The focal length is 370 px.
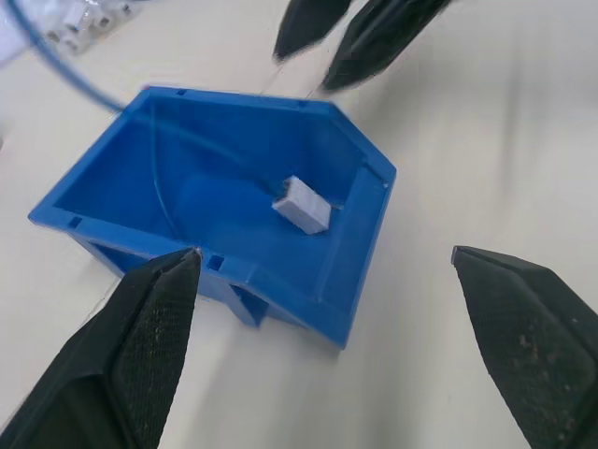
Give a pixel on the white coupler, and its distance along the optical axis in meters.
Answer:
(302, 204), 0.237 meters

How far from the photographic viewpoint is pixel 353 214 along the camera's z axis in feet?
0.686

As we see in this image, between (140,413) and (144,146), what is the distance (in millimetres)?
225

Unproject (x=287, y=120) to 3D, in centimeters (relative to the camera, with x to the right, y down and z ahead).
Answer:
(-0.7, -6.5, 22.7)

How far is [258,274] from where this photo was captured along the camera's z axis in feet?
0.517

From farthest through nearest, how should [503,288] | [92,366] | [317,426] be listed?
[317,426]
[503,288]
[92,366]

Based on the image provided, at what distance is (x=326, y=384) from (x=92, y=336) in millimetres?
164

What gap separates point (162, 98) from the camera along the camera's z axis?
247 millimetres

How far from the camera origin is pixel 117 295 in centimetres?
7.0

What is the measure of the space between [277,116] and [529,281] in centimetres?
18.4

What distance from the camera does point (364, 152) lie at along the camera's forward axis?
222 mm

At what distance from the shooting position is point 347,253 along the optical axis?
20.1cm

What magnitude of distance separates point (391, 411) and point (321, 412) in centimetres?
3.6

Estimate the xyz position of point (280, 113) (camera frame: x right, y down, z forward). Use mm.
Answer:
(-11, -69, 225)

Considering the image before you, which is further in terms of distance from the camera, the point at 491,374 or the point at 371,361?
the point at 371,361

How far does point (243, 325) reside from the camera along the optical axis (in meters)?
0.232

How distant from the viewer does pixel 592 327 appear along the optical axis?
2.39 inches

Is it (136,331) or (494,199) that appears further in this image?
(494,199)
